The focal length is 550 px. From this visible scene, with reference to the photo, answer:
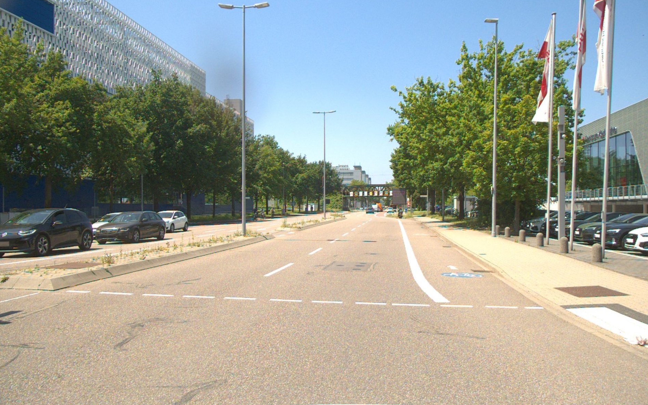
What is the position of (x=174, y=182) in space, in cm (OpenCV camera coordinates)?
(-1664, -212, 6190)

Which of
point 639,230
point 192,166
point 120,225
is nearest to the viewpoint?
point 639,230

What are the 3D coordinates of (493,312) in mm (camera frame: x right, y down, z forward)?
(2515, 1555, 8233)

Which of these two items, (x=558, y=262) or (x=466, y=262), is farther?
(x=466, y=262)

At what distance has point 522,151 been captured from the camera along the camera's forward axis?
2758 cm

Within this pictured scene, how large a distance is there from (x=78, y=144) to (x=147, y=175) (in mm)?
13685

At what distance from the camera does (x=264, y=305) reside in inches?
342

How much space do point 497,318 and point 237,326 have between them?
3.57 m

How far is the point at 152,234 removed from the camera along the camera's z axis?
2677cm

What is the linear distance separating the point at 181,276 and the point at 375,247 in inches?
444

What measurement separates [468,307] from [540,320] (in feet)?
4.11

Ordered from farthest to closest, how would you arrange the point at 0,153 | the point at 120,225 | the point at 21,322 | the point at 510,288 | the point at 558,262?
the point at 0,153
the point at 120,225
the point at 558,262
the point at 510,288
the point at 21,322

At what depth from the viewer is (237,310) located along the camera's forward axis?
809 centimetres

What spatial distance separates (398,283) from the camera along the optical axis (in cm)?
1134

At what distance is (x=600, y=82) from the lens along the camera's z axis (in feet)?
53.4

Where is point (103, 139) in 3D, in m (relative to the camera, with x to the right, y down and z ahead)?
(-16.68, -4.53, 42.04)

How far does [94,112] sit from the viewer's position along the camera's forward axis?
4356 centimetres

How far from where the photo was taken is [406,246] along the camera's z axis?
2286cm

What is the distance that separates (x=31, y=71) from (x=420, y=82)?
27.8 meters

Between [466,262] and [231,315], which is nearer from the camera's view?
[231,315]

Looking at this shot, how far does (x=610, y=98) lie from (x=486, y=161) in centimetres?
1361

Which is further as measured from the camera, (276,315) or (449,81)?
(449,81)

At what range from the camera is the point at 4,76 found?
31.6 meters
